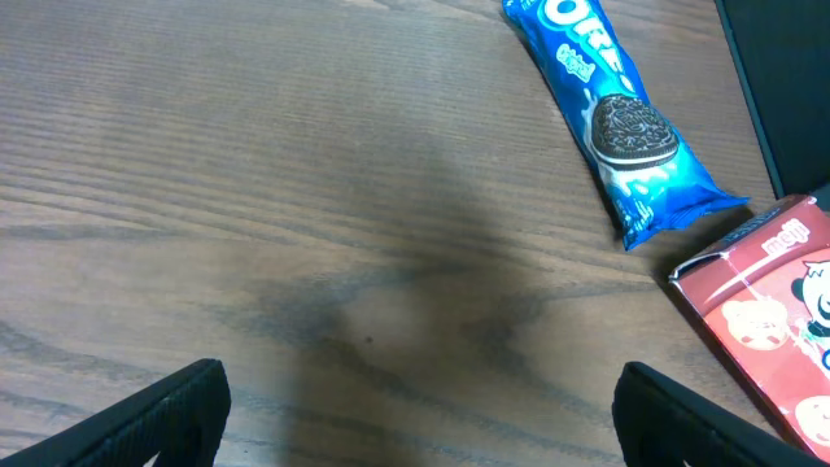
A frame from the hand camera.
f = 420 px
In the direction the gripper is pointing, how far off is the Hello Panda box at [754, 284], in cm? Digits only.
7.7
I want to touch the blue packet at [658, 183]. How should I move, in my own frame, in cm?
right 11.4, up 0.7 and forward 11.7
State whether the Hello Panda box at [754, 284] appears left or right of the gripper.
right
